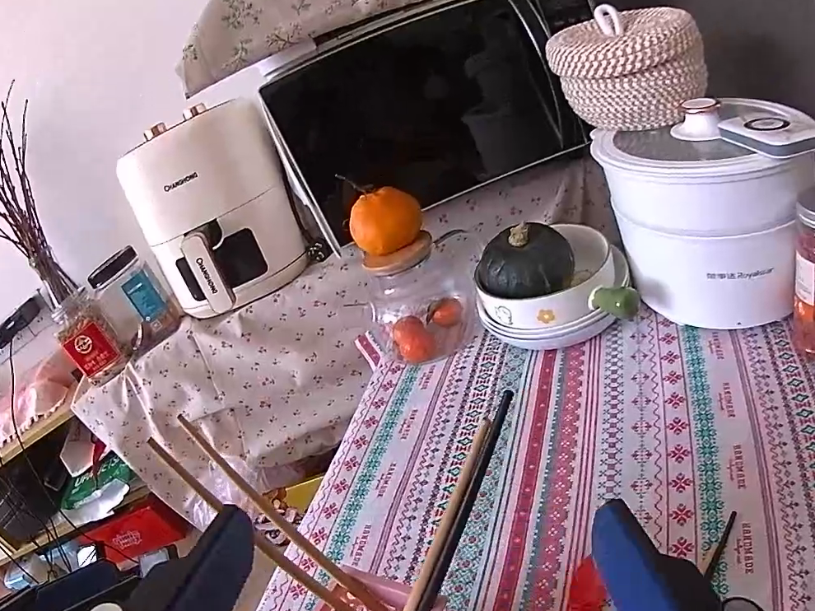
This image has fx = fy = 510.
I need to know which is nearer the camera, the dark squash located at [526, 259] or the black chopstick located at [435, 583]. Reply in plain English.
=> The black chopstick is in front.
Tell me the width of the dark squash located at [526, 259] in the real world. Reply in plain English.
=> Looks like 96 mm.
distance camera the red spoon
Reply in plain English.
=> The depth is 305 mm.
